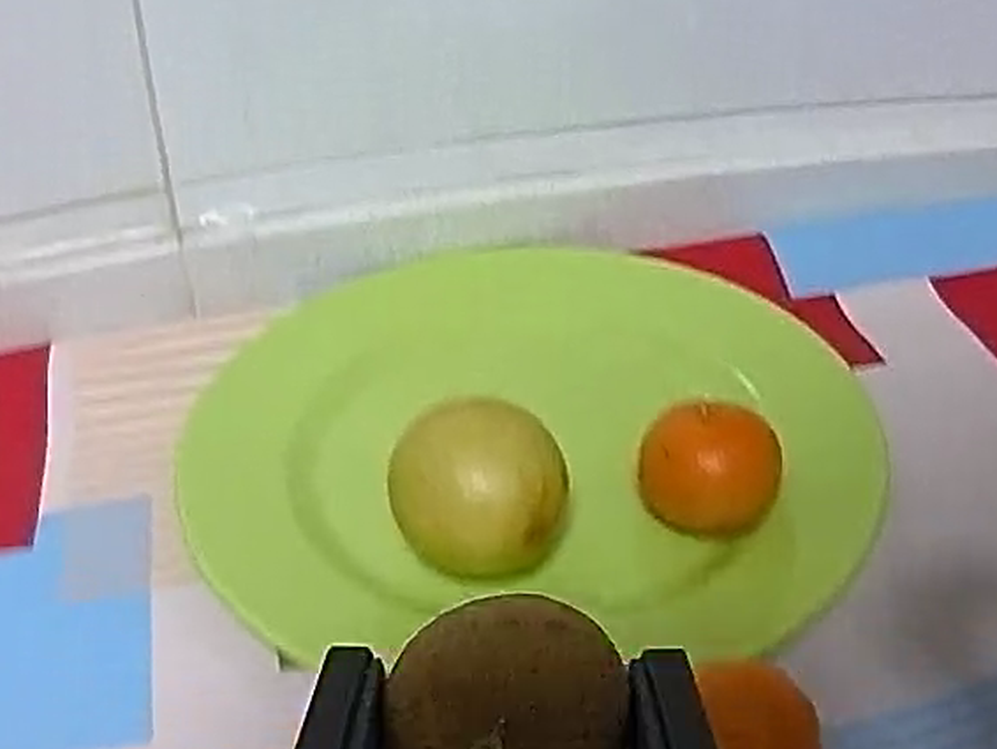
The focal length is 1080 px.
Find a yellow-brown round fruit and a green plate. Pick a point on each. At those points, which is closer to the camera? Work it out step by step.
Yellow-brown round fruit: pixel (501, 714), depth ≈ 10.6 cm
Green plate: pixel (589, 341), depth ≈ 39.0 cm
Depths: 10.6 < 39.0
Closer: yellow-brown round fruit
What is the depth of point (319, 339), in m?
0.383
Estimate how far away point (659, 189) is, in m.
0.430
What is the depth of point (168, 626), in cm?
29.9
